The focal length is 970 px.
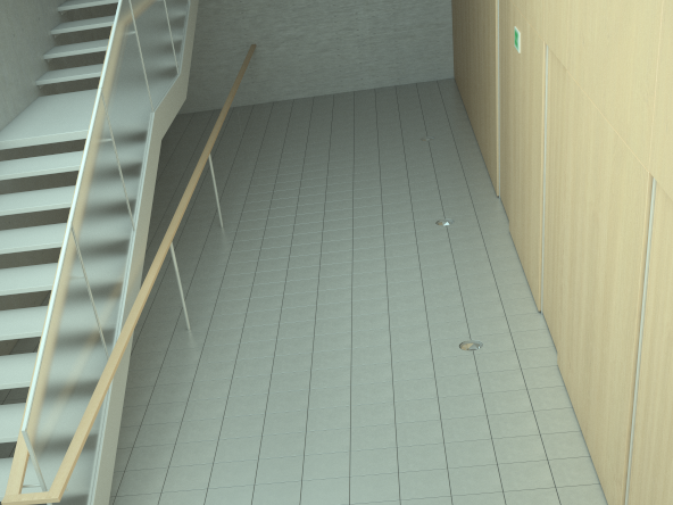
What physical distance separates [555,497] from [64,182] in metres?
7.34

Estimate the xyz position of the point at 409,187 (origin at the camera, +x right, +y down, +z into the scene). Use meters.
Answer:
(0.84, -0.69, 11.90)

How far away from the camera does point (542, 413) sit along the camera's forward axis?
6.80 metres

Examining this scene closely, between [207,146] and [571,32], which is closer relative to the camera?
[571,32]

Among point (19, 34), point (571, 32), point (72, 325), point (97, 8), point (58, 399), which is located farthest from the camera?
point (97, 8)

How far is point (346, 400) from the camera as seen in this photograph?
23.9 feet

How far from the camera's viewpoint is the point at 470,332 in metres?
8.14

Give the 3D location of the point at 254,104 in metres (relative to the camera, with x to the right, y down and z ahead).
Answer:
(-1.33, -2.25, 16.88)

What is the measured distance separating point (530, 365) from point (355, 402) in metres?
1.37

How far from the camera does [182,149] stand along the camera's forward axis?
14.8 meters

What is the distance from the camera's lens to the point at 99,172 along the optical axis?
719cm

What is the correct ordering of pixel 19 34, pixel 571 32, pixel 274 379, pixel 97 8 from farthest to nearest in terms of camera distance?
pixel 97 8 → pixel 19 34 → pixel 274 379 → pixel 571 32

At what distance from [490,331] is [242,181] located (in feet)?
18.5

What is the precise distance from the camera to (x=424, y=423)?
270 inches

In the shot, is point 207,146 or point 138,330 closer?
point 138,330

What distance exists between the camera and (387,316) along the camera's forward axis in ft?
28.3

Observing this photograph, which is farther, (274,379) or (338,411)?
(274,379)

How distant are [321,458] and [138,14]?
4.49m

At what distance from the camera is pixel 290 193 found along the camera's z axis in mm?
12251

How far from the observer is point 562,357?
721 centimetres

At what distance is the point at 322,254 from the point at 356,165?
9.73 ft

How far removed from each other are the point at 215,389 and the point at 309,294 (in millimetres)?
1870

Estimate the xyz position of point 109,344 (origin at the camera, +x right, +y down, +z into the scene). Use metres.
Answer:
(-1.57, 0.61, 6.77)
